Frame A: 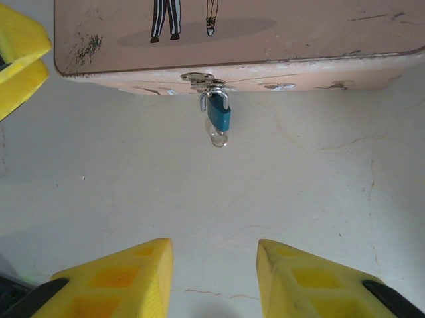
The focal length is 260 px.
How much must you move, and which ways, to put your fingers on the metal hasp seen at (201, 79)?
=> Left 9 mm; up 42 mm; forward 107 mm.
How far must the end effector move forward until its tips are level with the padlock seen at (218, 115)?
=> Approx. 132 mm.
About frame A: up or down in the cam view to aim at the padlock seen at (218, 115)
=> Up.
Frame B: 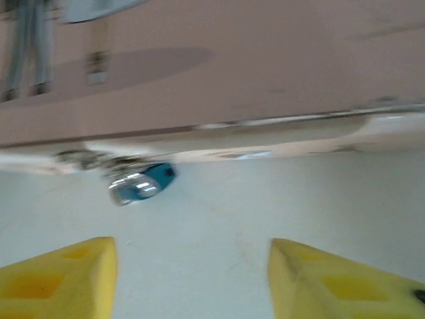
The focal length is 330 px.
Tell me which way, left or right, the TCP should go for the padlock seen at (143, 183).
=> Left.
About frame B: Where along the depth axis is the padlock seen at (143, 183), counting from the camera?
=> Approx. 164 mm.
